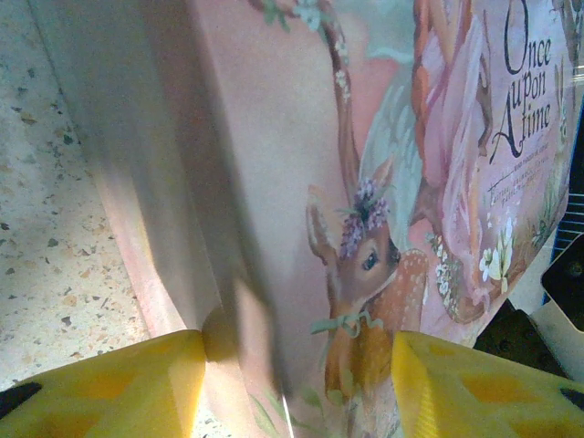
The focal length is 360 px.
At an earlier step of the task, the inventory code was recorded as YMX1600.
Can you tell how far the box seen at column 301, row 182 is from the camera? 59 millimeters
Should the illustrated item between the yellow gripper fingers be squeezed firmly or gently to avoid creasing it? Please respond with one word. Gently
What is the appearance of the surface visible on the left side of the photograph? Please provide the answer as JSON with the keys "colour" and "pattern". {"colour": "pale", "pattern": "speckled"}
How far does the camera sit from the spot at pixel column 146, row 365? 70 millimeters
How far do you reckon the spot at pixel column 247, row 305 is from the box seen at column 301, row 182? 24 millimeters
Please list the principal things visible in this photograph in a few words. Illustrated pink item, yellow gripper fingers, speckled surface, dark objects
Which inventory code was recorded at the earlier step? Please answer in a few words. Inventory code YMX1600
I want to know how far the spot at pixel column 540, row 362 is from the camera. 192 millimeters
